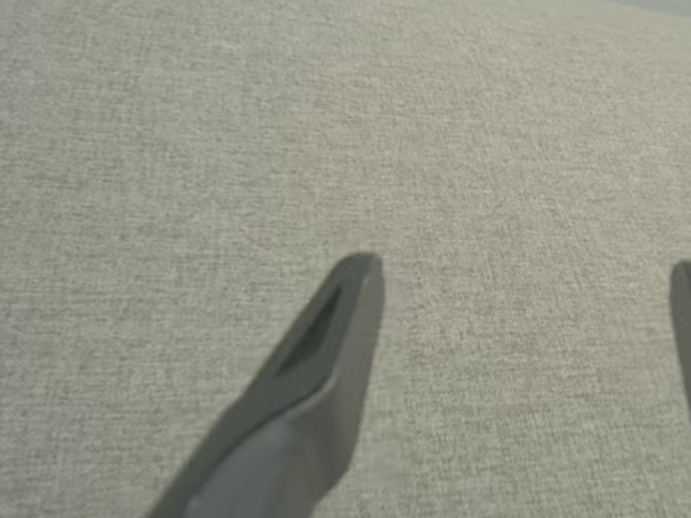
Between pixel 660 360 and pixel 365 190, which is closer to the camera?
pixel 660 360

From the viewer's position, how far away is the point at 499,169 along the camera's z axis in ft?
0.764

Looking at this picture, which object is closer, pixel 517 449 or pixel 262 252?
pixel 517 449

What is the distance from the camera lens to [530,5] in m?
0.329

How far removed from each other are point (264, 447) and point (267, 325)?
0.106m

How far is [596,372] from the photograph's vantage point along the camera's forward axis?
7.19 inches

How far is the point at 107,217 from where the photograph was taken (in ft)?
0.657

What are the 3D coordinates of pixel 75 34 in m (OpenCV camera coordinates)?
(-0.087, -0.074, 0.252)

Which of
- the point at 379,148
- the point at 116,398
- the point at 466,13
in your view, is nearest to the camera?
the point at 116,398

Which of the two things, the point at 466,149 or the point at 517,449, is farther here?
the point at 466,149

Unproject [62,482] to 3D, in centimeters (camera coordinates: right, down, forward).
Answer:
(-5.5, 4.4, 15.4)

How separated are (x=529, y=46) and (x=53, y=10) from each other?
0.588 feet

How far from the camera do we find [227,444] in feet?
0.255

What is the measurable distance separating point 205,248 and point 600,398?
111 mm

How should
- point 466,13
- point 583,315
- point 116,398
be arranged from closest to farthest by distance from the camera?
point 116,398, point 583,315, point 466,13

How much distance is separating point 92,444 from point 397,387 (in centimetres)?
6.6

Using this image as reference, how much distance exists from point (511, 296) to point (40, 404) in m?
0.116

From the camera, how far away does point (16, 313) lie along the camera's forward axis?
0.178 m

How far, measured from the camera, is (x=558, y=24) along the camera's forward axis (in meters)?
0.317

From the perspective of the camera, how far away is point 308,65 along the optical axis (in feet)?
0.851

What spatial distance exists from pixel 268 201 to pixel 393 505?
94 mm

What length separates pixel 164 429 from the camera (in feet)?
0.536

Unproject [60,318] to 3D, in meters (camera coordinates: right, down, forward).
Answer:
(-0.064, 0.013, 0.179)
